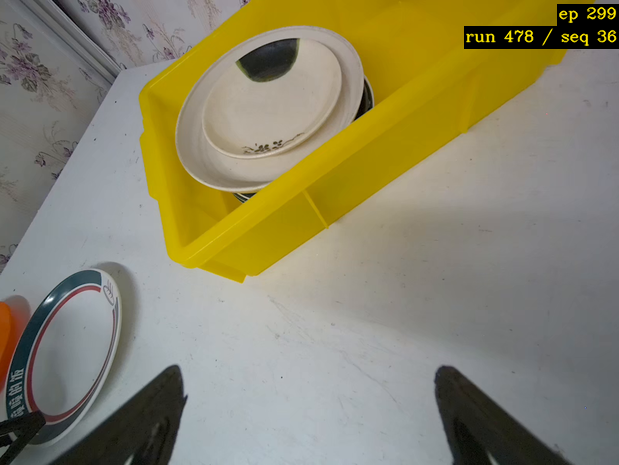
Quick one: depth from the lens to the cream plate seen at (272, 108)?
~277 millimetres
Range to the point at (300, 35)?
~280 millimetres
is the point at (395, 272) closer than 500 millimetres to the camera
yes
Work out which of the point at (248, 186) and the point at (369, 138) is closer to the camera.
the point at (369, 138)
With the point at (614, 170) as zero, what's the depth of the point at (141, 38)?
~334 millimetres
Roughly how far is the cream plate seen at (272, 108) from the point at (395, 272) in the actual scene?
~199 millimetres
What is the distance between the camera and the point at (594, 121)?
~219 millimetres
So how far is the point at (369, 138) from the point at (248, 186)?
~106 millimetres
